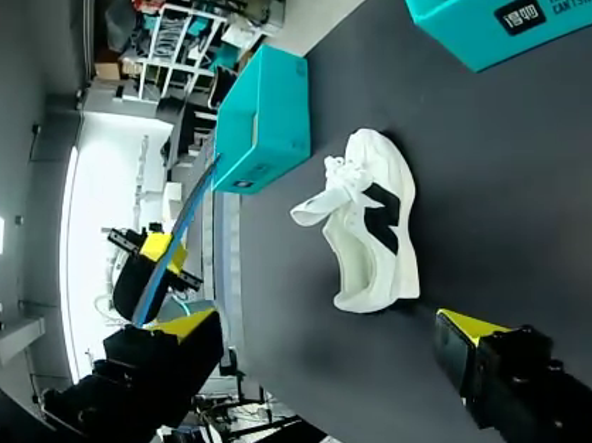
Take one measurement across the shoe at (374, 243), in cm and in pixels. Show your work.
Actual size ≈ 23.6 cm
Opposite edges: (333, 158), (401, 298)
Size in the image = √((401 − 333)² + (298 − 158)²) = 156 px
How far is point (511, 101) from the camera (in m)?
0.314
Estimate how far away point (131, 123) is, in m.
3.942
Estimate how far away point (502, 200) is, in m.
0.326
